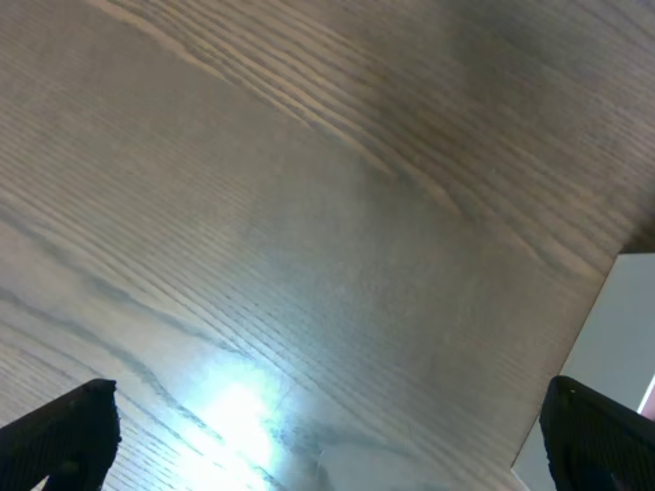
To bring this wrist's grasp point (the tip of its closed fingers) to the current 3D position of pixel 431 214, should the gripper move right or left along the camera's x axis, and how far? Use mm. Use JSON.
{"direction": "right", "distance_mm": 84}

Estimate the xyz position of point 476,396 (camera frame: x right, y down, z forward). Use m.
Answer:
(0.115, 0.117, 0.344)

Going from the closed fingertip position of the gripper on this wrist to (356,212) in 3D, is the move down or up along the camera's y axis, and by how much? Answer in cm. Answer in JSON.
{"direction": "up", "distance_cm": 6.0}

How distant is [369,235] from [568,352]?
0.179 meters

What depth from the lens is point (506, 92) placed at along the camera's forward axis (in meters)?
0.353

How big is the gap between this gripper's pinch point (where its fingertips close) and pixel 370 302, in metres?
0.255

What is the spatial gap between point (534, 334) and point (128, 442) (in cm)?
33.0

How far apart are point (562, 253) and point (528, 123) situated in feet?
0.346

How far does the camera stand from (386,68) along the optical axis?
1.165 feet

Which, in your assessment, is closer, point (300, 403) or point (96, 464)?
point (96, 464)

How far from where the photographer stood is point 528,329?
345 millimetres

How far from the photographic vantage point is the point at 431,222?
13.76 inches

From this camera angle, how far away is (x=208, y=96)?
0.356 m

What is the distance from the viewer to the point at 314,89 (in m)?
0.355

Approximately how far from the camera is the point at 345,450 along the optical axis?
1.127 feet

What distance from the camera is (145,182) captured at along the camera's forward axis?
35.4 cm

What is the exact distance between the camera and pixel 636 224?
347 millimetres

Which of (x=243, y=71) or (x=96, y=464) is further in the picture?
(x=243, y=71)

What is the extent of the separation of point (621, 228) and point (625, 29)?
0.523 feet

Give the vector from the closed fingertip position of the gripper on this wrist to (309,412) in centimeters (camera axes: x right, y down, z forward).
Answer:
(-1.2, 9.7, 25.0)

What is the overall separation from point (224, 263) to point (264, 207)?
0.054 metres

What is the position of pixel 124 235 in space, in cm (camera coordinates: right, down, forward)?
(-16.3, -0.8, 35.2)

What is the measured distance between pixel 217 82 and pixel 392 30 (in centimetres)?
14.7

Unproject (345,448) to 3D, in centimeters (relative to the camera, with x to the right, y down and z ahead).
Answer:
(1.4, 15.8, 34.4)
